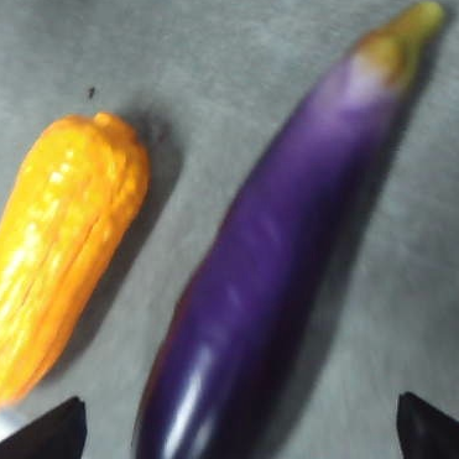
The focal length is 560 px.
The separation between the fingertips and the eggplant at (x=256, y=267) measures 2.7 inches.
